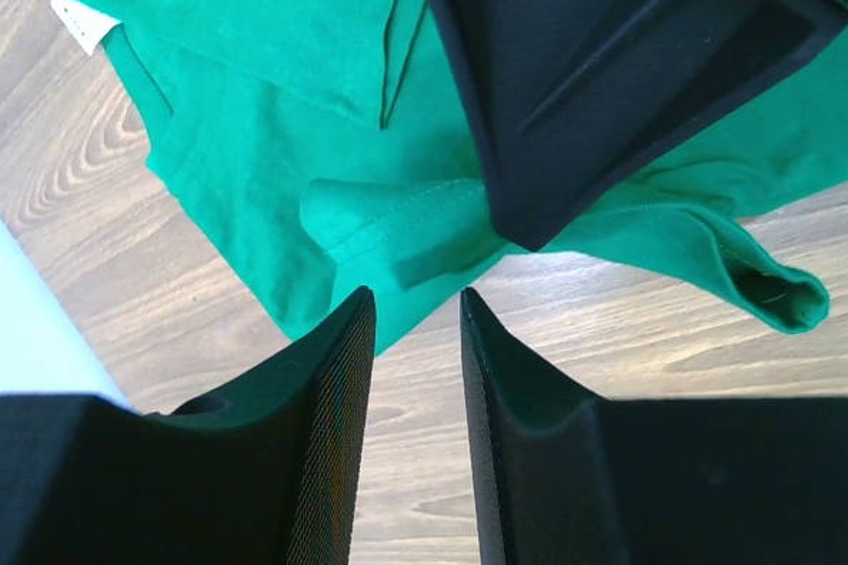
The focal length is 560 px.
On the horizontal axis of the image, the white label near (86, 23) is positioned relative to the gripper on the left.
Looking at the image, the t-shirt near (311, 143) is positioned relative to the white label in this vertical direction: down.
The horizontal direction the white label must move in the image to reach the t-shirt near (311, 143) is right.
